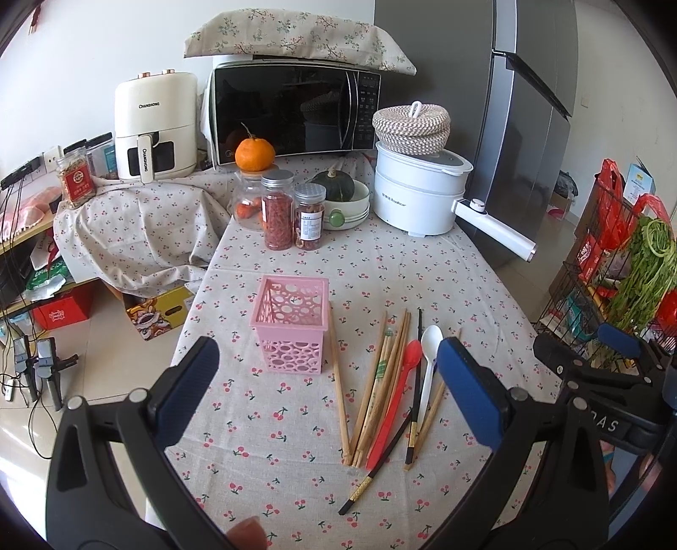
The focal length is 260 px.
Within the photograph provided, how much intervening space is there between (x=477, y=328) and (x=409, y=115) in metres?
0.450

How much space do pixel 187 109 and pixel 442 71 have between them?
2.370 feet

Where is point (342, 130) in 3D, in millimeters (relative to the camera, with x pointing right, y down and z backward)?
(41, -375, -650)

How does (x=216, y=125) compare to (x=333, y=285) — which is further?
(x=216, y=125)

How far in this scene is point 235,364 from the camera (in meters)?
0.307

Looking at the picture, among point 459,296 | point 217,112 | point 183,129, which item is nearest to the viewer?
point 459,296

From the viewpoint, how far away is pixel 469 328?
1.221 ft

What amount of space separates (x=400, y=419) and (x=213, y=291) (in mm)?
338

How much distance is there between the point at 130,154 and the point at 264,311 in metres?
0.559

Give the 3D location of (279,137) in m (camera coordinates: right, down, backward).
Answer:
(-0.120, -0.321, -0.586)

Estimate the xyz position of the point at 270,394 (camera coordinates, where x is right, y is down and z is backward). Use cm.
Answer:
(-6.8, 15.3, -27.9)

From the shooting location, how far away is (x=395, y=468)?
20.8 cm

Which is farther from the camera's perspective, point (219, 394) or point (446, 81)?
point (446, 81)

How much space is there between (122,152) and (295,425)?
0.701 m

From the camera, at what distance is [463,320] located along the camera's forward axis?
385 millimetres

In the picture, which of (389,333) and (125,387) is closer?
(389,333)

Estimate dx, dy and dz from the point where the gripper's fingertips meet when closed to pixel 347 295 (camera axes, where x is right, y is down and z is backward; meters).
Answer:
(0.033, 0.013, -0.292)

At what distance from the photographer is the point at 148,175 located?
18.46 inches

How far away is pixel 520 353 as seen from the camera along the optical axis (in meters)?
0.320

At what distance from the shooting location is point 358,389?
29.3 centimetres

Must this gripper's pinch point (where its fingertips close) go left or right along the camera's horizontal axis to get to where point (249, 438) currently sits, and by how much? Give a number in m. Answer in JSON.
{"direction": "left", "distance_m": 0.085}

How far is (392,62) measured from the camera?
1.716 ft

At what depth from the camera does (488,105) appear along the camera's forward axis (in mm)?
486

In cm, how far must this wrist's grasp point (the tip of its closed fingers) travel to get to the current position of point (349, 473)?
19.7

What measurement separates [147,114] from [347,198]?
0.527 m

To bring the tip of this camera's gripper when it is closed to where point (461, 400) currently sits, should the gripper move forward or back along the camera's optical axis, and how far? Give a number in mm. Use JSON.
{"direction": "back", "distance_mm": 49}

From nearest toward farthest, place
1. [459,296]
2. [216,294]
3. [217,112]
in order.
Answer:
[216,294] < [459,296] < [217,112]
